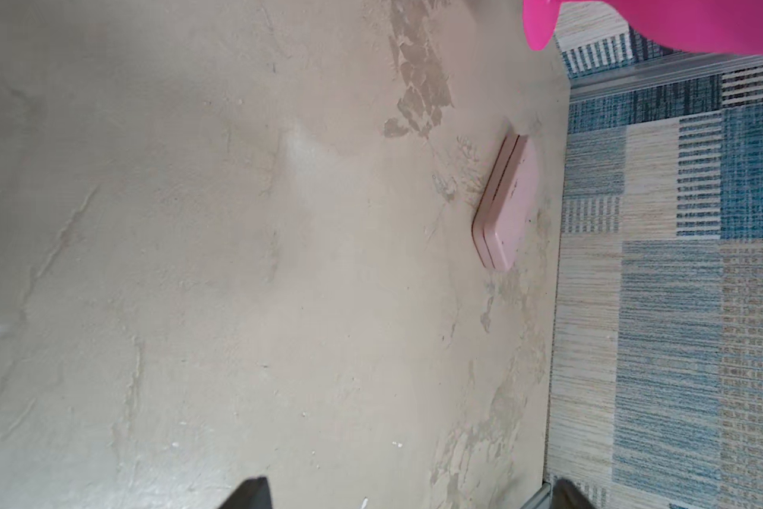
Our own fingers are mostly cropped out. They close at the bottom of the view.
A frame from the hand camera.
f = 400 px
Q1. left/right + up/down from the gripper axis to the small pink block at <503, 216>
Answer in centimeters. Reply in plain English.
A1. In the gripper's own frame, pointing the fingers straight at the small pink block at <503, 216> calls for a shift of 9.7 centimeters right and 5.0 centimeters down.

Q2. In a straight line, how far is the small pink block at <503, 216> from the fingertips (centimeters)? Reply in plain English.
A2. Straight-line range from the fingertips to the small pink block at <503, 216>: 35.5 centimeters.

